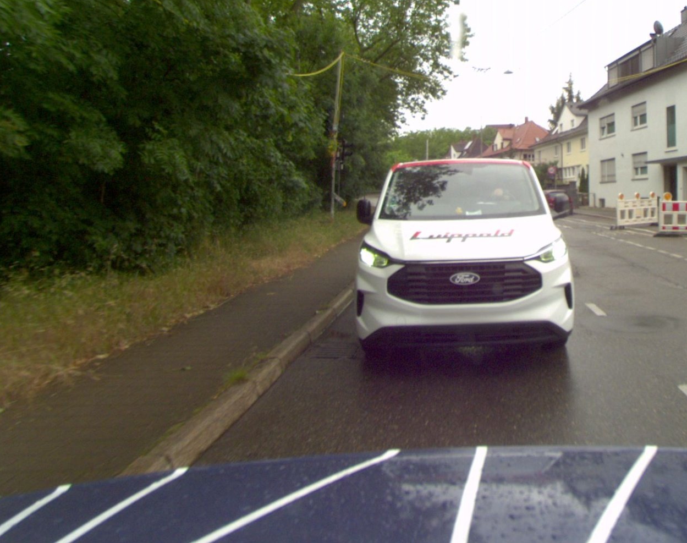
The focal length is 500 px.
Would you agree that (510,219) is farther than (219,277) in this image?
No

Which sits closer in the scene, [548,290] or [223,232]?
[548,290]

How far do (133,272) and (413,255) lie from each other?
18.9ft

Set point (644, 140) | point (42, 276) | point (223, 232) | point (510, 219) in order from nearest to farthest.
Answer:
point (510, 219) < point (42, 276) < point (223, 232) < point (644, 140)

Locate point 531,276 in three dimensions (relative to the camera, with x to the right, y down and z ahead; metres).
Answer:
(1.56, 0.07, 3.97)

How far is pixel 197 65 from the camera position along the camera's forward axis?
6753 millimetres

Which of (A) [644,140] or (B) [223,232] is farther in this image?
(A) [644,140]

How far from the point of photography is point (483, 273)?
387 cm

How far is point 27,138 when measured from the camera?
597 cm

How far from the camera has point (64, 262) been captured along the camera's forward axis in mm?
7688

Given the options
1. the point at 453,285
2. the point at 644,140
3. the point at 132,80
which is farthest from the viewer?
the point at 644,140

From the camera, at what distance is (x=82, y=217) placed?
802 cm

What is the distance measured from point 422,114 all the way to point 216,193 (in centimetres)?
2289

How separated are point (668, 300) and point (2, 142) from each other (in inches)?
304

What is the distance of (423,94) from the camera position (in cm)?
3058

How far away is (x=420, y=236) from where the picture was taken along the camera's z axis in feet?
15.2

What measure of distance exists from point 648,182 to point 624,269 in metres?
20.1

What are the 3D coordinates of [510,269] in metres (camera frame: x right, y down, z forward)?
(1.33, 0.01, 3.83)

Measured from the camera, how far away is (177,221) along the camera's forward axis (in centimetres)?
866

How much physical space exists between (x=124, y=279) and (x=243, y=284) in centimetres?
179

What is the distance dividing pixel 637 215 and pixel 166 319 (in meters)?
15.9

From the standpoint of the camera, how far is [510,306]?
3.82m

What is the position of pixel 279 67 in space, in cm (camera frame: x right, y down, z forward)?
(-78, -261, 659)
